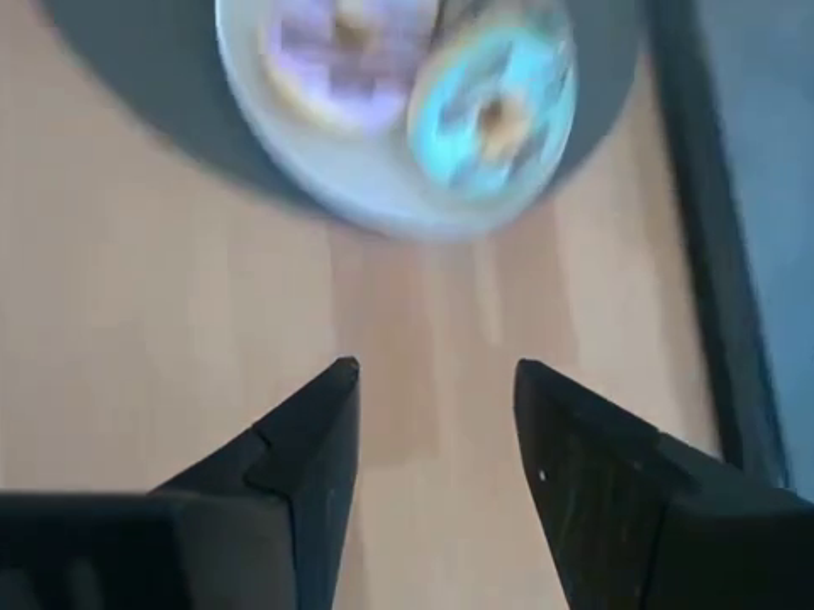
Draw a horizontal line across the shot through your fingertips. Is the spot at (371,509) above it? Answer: No.
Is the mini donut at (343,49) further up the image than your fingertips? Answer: Yes.
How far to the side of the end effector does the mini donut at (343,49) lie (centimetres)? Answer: 3 cm left.
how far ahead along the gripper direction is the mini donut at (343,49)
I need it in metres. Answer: 0.18 m.
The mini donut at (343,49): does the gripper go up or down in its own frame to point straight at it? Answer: Up.
